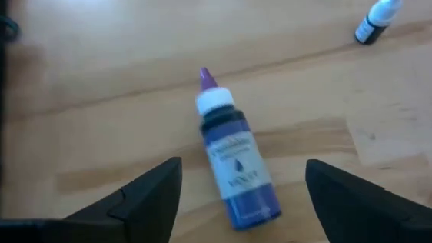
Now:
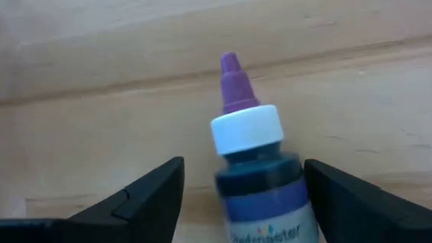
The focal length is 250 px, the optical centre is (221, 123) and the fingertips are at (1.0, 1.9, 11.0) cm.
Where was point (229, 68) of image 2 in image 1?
[204, 74]
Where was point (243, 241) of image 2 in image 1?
[219, 150]
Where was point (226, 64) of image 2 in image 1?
[202, 72]
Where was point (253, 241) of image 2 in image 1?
[225, 148]
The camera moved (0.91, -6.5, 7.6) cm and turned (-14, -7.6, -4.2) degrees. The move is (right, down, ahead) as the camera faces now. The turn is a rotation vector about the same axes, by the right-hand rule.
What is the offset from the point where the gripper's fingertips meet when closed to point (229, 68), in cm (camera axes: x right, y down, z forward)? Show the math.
Same point in image 1: (204, 74)
Lens distortion: small
With the camera's turn undone = (204, 74) rotated by (14, 7.6, 4.2) degrees = (244, 6)
Parallax in y = 6 - 68 = -62 px
Pixels from centre = 6 - 123 = -117 px
Depth = (focal length · move down - pixels from centre · move ahead) / parallax = (250 · (-6.5) - (-117) · 7.6) / (-62) = (-1625 - (-889.2)) / (-62) = -735.8 / (-62) = 11.9 cm
Right of the camera = (x - centre x) · depth / focal length = (229 - 221) · 11.9 / 250 = 0.4 cm
Down from the camera = (y - centre y) · depth / focal length = (68 - 123) · 11.9 / 250 = -2.6 cm
Offset = (right, down, depth) - fingertips = (0.4, -2.6, 11.9) - (1.0, 1.9, 11.0) = (-0.6, -4.5, 0.9) cm
Would closing now pinch that exact spot? no
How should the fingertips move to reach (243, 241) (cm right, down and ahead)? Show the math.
Same point in image 1: (219, 150)
Lens distortion: small
With the camera's turn undone = (219, 150) rotated by (14, 7.6, 4.2) degrees = (253, 90)
Parallax in y = 90 - 241 = -151 px
Pixels from centre = 90 - 123 = -33 px
Depth = (focal length · move down - pixels from centre · move ahead) / parallax = (250 · (-6.5) - (-33) · 7.6) / (-151) = (-1625 - (-250.8)) / (-151) = -1374.2 / (-151) = 9.1 cm
Right of the camera = (x - centre x) · depth / focal length = (243 - 221) · 9.1 / 250 = 0.8 cm
Down from the camera = (y - centre y) · depth / focal length = (241 - 123) · 9.1 / 250 = 4.3 cm
Offset = (right, down, depth) - fingertips = (0.8, 4.3, 9.1) - (1.0, 1.9, 11.0) = (-0.2, 2.4, -1.9) cm
Would closing now pinch that exact spot? maybe
